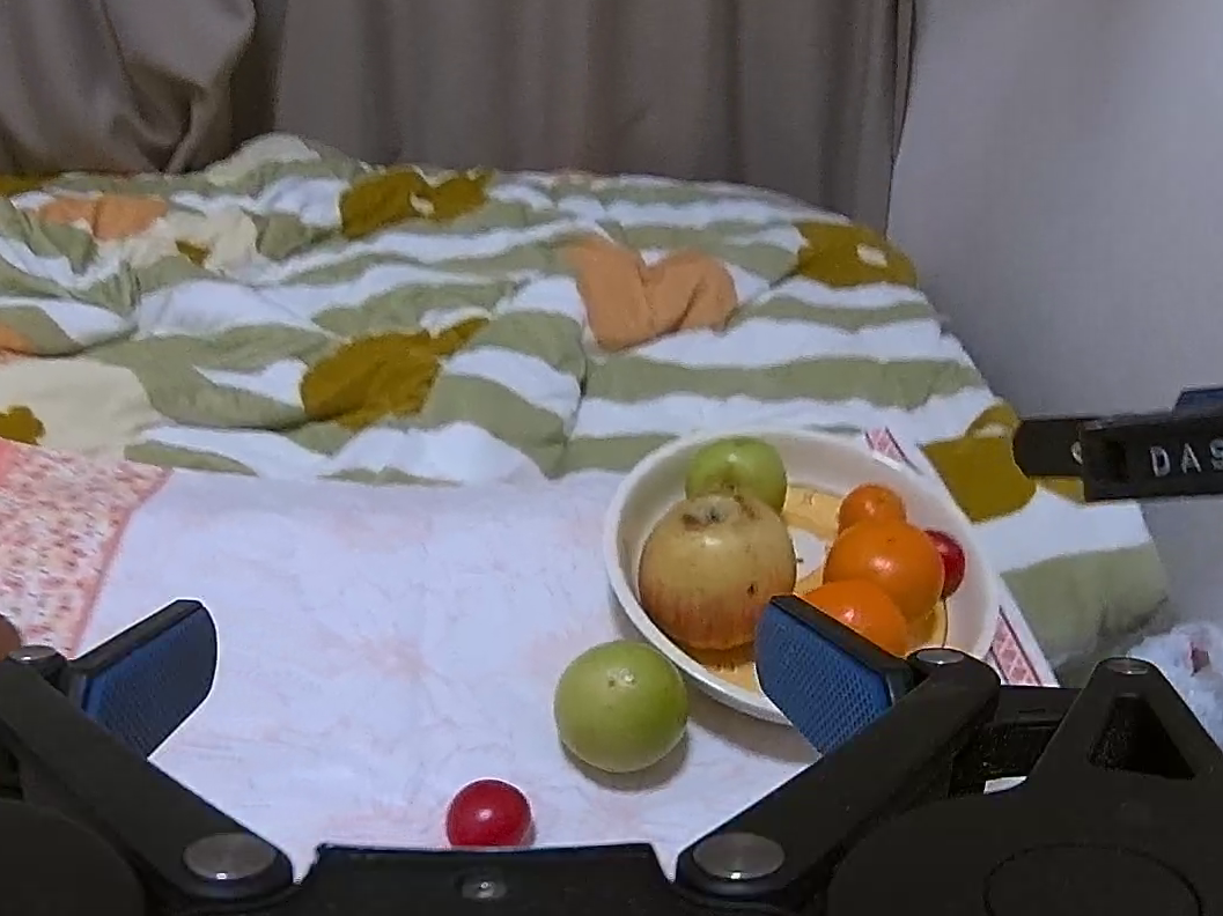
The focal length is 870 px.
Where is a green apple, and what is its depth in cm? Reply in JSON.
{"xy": [737, 464], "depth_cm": 41.9}
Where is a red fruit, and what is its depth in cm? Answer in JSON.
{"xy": [486, 813], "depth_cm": 29.5}
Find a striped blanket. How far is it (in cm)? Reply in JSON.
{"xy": [294, 308], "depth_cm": 101.0}
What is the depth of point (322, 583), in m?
0.42
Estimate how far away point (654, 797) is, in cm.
32.4
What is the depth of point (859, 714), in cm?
10.2
